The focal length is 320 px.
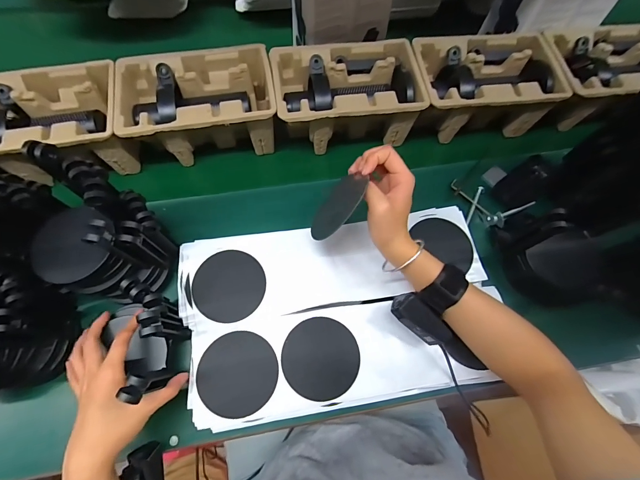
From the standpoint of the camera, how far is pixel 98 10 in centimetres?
69.9

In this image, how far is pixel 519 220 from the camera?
1.647ft

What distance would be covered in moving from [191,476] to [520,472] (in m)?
0.830

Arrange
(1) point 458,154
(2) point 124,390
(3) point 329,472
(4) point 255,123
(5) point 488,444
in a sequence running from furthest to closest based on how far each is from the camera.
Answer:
(5) point 488,444
(1) point 458,154
(4) point 255,123
(3) point 329,472
(2) point 124,390

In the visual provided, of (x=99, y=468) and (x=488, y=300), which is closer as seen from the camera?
(x=99, y=468)

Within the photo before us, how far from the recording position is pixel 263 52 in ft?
1.644

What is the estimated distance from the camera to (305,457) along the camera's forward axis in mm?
430

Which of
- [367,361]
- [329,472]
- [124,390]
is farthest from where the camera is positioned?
[367,361]

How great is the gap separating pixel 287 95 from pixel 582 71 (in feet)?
1.615

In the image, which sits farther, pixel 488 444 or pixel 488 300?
pixel 488 444

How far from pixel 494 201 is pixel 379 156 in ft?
0.872

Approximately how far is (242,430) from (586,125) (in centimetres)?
73.0

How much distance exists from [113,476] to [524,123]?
74.2 cm

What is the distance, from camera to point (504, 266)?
1.601ft

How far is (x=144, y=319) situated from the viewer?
327 millimetres

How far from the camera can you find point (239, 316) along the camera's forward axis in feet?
1.355

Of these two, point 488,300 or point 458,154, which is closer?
point 488,300

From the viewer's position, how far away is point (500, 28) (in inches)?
22.77

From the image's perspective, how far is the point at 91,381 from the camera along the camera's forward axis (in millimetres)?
339

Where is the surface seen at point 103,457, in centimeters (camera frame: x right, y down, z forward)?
(-20.8, 20.8, 30.7)

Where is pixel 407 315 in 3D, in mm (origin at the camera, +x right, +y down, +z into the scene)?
(98, 85, 360)

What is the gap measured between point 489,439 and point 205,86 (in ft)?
3.016

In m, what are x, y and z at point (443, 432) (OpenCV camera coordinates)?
(0.212, 0.329, 0.549)
